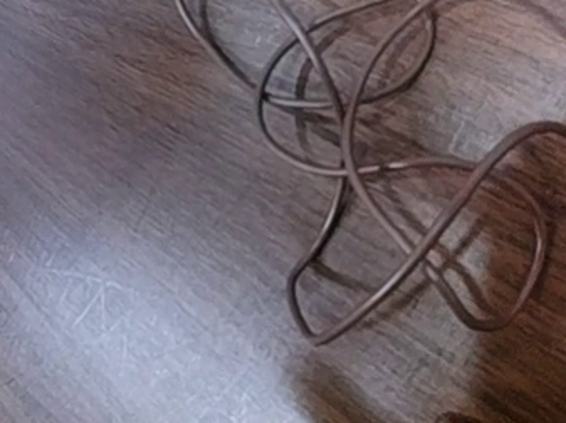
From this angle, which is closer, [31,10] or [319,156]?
[319,156]

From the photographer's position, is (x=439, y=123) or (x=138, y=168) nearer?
(x=439, y=123)

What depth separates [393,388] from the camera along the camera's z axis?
107 millimetres

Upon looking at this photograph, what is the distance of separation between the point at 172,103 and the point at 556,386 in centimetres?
10.5

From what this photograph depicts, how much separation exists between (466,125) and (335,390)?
58 millimetres

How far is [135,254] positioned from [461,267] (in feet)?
0.258

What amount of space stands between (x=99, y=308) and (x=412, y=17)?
10.5cm

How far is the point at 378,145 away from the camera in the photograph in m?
0.111

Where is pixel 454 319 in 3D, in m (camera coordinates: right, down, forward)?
(0.032, 0.020, 0.102)

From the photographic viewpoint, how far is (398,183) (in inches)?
4.26

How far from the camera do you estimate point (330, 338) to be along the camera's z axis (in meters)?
0.114

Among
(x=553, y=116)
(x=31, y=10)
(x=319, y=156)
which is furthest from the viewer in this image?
(x=31, y=10)

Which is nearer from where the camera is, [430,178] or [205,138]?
[430,178]

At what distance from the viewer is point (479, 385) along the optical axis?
9.9 centimetres

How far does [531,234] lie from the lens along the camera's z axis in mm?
96

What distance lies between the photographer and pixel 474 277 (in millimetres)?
101

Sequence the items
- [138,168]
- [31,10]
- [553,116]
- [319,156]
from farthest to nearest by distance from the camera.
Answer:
[31,10] > [138,168] > [319,156] > [553,116]

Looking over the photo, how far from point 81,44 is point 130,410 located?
0.336ft

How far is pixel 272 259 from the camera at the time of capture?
121 millimetres

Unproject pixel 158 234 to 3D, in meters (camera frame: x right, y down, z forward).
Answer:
(-0.030, 0.006, 0.135)

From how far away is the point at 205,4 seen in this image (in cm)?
13.1

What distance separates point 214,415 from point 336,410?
31 millimetres

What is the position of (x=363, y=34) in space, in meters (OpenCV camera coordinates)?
(0.017, -0.036, 0.112)
